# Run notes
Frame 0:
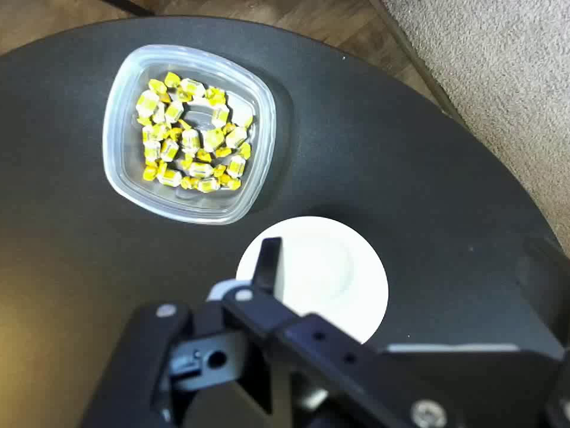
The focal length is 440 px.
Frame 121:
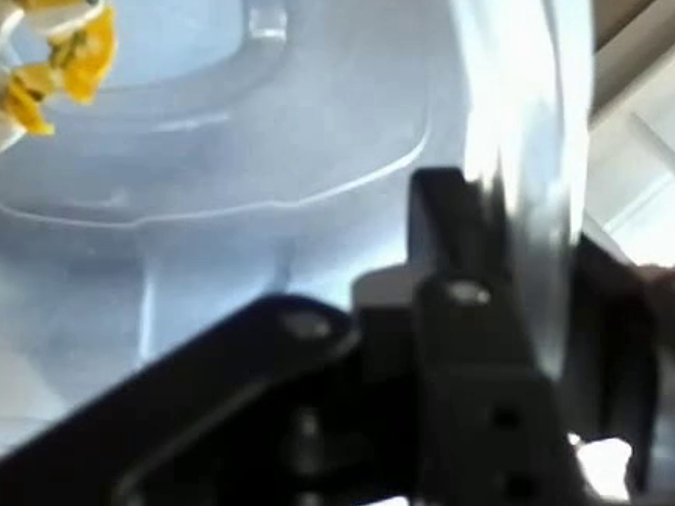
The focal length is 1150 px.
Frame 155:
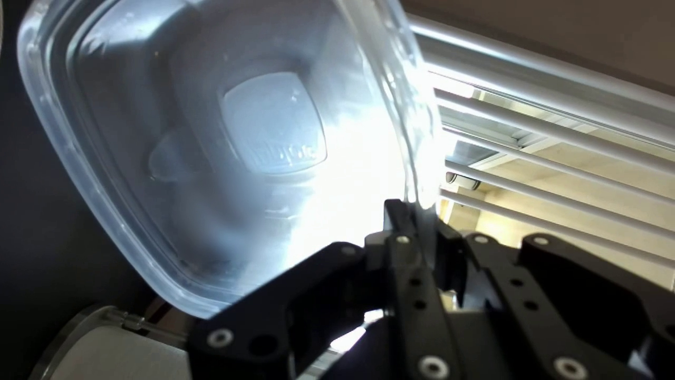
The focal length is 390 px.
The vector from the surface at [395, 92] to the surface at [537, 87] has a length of 83 centimetres.
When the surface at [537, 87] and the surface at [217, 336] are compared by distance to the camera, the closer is the surface at [217, 336].
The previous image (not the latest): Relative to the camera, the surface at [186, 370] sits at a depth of 12 centimetres.
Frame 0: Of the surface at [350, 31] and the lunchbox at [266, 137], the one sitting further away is the surface at [350, 31].
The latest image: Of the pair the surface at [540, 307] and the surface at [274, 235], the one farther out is the surface at [274, 235].
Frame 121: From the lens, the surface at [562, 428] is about 10 centimetres away.
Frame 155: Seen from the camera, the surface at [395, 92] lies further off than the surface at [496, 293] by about 4 centimetres.
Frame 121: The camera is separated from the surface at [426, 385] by 11 centimetres.
